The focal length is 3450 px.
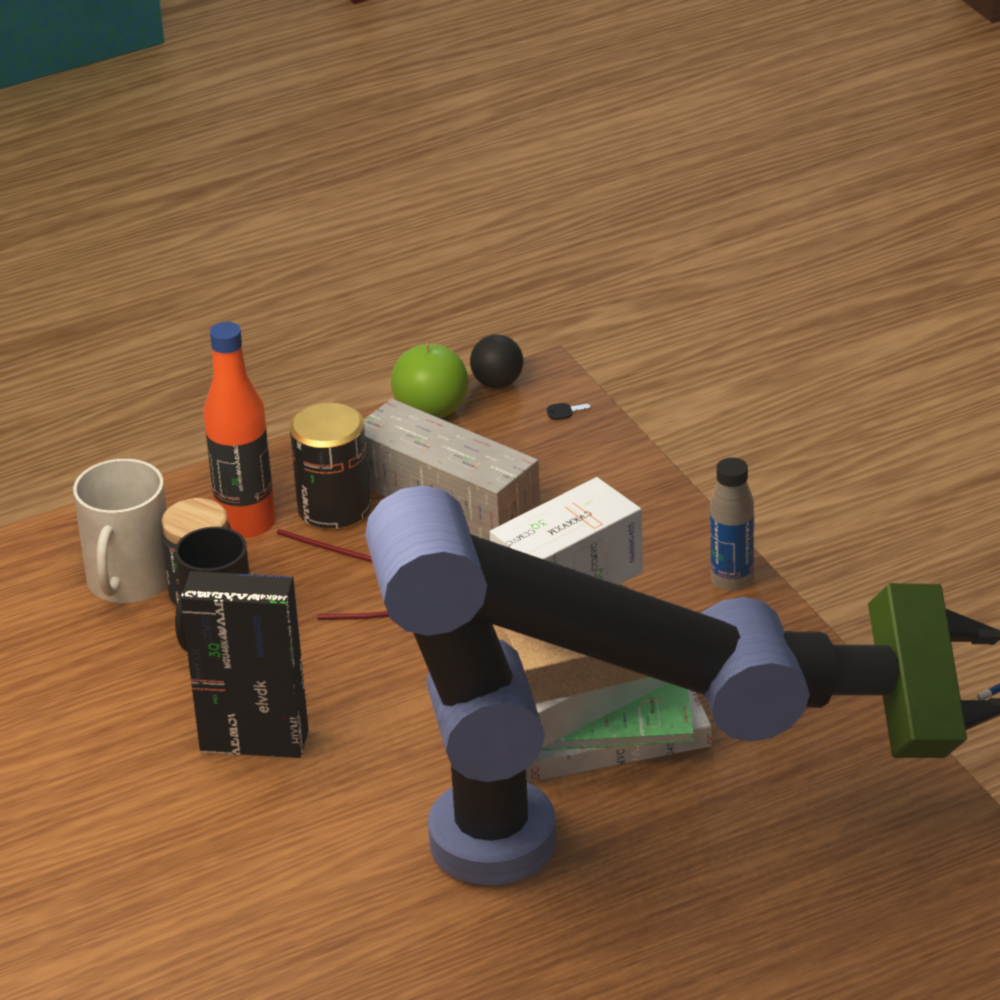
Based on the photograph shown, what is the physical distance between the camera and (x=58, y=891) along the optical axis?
3.050 meters

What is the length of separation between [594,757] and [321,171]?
2329 millimetres

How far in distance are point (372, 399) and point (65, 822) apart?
1.769 metres

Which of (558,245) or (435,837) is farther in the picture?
(558,245)

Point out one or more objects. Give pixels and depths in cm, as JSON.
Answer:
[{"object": "can", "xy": [330, 466], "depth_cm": 340.3}, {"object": "bottle", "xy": [732, 527], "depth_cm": 330.3}]

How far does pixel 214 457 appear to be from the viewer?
11.164 feet

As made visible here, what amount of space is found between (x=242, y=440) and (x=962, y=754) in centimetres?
119.3

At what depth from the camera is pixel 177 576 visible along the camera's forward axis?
3.332 metres

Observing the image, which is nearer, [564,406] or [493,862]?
[493,862]

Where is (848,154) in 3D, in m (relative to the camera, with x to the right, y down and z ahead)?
(0.535, -0.531, 5.293)

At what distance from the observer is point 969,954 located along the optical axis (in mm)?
2939

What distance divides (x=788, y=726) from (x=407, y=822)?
1.204 ft

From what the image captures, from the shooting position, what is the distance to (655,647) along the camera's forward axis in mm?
2925

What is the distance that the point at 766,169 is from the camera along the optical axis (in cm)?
526.8

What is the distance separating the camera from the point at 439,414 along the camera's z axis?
357.5 cm

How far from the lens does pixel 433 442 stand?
345.3 centimetres

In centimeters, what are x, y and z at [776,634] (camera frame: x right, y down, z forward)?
(23.9, 11.6, 297.7)

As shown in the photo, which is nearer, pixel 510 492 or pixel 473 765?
pixel 473 765
